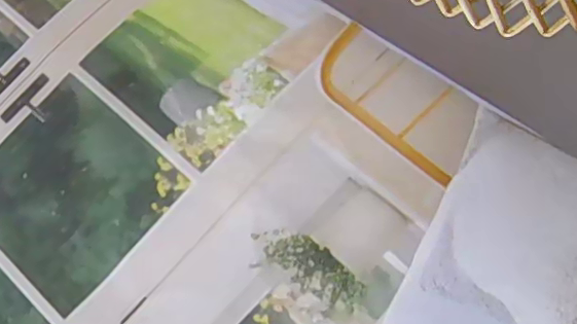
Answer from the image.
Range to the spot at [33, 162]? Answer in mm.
605mm
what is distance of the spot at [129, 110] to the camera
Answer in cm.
61.2cm
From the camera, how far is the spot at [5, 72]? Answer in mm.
652mm
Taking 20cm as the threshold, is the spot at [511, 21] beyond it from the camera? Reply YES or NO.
YES
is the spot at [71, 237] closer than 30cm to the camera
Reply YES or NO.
NO
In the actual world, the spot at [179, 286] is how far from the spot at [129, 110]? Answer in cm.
20.4cm
